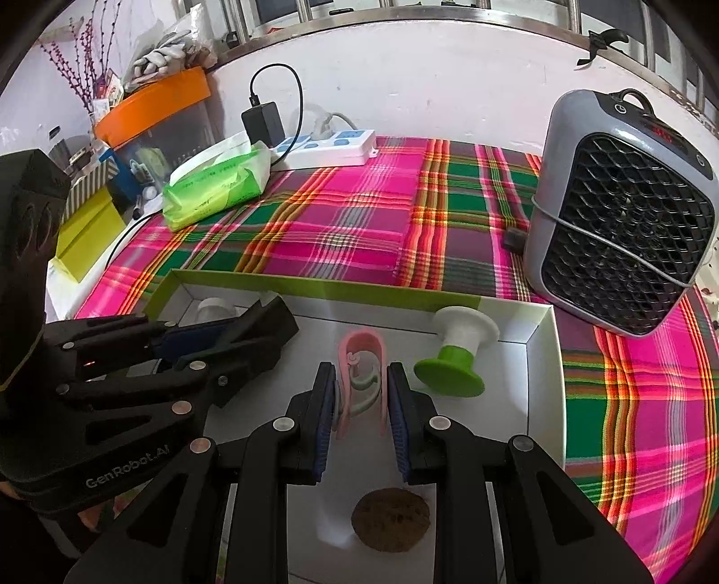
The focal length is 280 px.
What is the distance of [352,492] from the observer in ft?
0.336

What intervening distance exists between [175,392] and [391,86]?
451 millimetres

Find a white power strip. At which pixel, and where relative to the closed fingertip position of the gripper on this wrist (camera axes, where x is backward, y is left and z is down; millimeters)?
[333, 146], offset (-165, 30, -222)

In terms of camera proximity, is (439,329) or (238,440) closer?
(238,440)

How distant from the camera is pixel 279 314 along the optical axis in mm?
142

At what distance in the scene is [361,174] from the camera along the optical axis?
0.286 metres

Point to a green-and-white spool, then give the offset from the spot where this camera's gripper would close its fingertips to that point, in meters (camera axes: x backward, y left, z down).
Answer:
(454, 355), offset (0.022, -0.039, -0.014)

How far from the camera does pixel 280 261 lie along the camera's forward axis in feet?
0.674

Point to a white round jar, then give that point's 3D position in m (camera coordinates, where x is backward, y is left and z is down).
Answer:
(216, 308), at (-0.152, 0.085, 0.004)

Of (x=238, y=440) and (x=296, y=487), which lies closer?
(x=238, y=440)

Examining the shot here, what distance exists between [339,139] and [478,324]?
0.303m

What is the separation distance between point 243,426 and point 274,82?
0.524m

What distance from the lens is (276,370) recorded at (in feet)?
0.483

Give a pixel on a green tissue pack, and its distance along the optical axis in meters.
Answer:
(216, 187), 0.262 meters

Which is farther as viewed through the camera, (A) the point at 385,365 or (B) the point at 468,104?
(B) the point at 468,104

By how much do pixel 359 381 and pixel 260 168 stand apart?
0.830 feet

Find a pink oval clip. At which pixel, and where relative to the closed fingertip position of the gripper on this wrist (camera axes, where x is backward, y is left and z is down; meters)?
(362,373), offset (0.011, -0.001, -0.005)

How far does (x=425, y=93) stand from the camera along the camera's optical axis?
0.316m

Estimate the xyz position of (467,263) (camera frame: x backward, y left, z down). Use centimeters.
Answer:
(-18.1, -7.7, -2.7)

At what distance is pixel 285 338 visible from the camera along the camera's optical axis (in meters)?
0.149

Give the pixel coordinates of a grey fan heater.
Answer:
[625,216]

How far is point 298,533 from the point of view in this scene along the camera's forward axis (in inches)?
3.59

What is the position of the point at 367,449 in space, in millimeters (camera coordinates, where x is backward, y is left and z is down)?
(-115, -5, 68)
